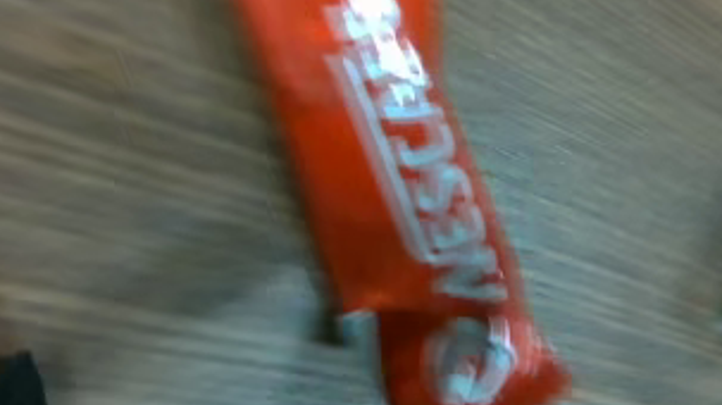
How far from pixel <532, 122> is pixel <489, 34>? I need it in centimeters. 1.9 cm.
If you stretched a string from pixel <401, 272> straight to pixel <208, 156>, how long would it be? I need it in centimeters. 3.2 cm.
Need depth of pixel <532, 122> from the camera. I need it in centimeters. 13.7 cm.
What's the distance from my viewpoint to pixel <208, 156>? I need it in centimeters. 11.0 cm.
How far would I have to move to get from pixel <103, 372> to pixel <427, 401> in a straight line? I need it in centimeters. 4.5 cm.
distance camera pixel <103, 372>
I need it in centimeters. 11.0 cm.
